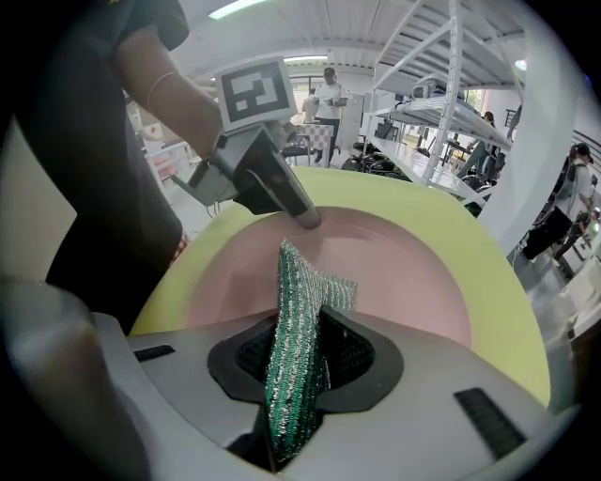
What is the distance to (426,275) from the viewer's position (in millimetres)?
128

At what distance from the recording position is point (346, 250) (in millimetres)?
176

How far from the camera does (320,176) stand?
378 millimetres

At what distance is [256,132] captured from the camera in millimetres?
100

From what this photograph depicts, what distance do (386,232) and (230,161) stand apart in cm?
19.3

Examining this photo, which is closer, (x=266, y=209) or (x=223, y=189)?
(x=223, y=189)

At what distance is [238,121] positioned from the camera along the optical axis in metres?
0.09

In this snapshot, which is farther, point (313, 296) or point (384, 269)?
point (384, 269)

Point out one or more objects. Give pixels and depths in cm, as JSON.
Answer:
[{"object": "green scrubber", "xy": [305, 282], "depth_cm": 9.8}]

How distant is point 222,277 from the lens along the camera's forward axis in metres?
0.13

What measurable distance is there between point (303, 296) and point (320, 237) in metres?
0.11

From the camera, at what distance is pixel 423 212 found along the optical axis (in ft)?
0.86

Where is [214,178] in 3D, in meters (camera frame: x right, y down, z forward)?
(-0.094, -0.061, 0.124)

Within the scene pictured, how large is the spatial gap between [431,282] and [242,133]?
0.23m

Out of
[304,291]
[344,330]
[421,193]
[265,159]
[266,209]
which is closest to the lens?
[344,330]

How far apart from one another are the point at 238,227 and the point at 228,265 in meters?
0.08

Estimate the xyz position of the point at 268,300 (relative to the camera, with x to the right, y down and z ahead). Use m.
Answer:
(-0.039, 0.062, 0.134)

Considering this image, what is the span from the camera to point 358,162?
1.75m
